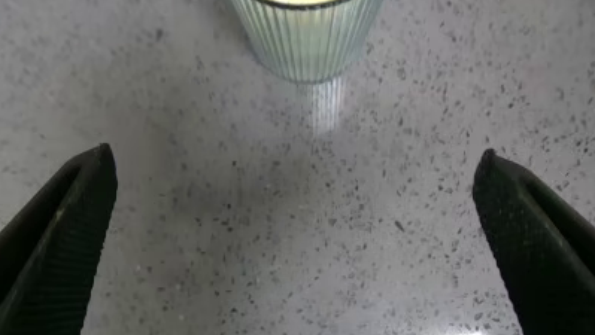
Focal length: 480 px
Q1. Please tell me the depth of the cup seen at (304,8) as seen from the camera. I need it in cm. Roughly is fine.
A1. 19

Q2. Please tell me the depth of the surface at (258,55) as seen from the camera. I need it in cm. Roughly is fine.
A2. 28

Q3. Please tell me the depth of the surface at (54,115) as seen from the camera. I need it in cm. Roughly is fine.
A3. 30

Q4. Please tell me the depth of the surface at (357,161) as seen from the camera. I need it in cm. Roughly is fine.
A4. 29

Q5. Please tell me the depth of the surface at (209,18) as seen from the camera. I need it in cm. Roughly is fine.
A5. 31

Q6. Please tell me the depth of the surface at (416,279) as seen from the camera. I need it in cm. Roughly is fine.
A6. 27

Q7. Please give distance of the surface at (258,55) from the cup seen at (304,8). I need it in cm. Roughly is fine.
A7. 9

